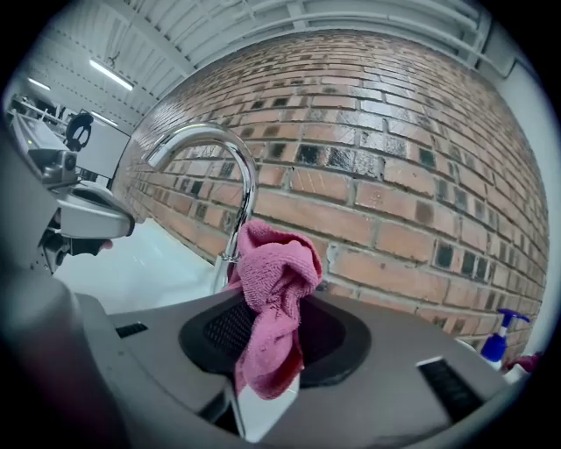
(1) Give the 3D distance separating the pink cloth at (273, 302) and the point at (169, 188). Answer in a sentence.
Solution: The real-world distance between the pink cloth at (273, 302) and the point at (169, 188) is approximately 22.0 inches.
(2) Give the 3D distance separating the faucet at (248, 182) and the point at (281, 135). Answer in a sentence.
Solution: The real-world distance between the faucet at (248, 182) and the point at (281, 135) is approximately 7.5 inches.
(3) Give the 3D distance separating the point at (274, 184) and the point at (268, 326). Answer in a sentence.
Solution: The real-world distance between the point at (274, 184) and the point at (268, 326) is approximately 9.5 inches.
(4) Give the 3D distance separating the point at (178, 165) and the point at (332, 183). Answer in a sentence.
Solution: The real-world distance between the point at (178, 165) and the point at (332, 183) is approximately 21.5 inches.
